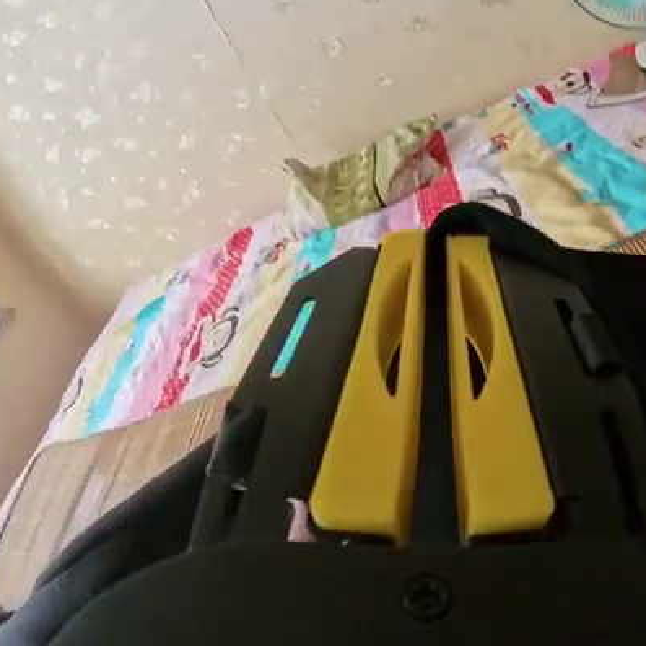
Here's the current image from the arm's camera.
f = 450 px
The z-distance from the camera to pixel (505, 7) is 112.0 cm.
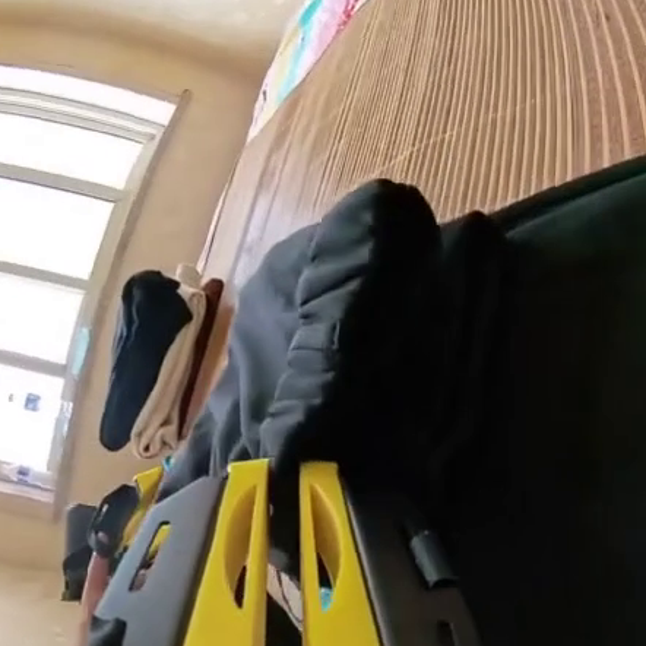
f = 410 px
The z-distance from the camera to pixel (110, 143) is 213.1 cm.
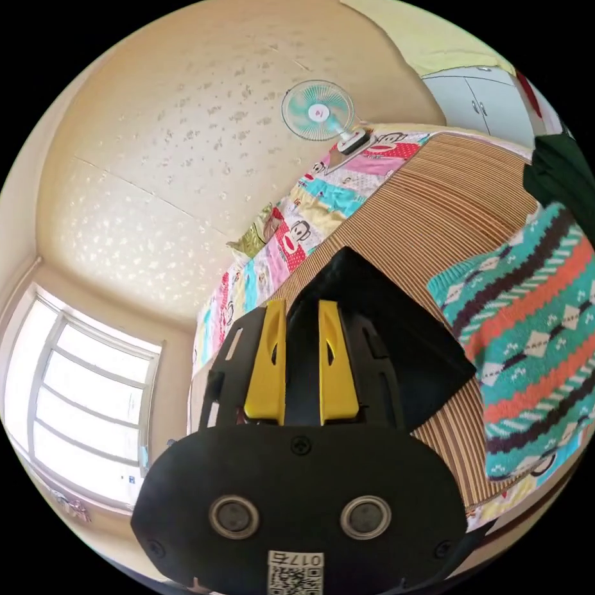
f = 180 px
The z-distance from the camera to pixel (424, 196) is 43.8 cm.
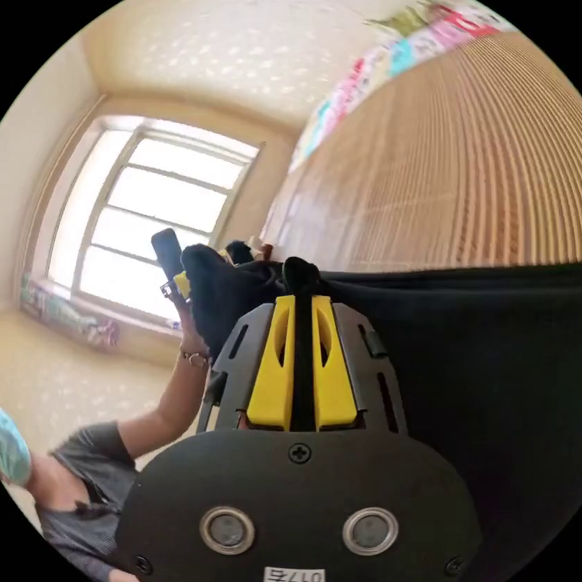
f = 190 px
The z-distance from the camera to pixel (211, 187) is 192.6 cm.
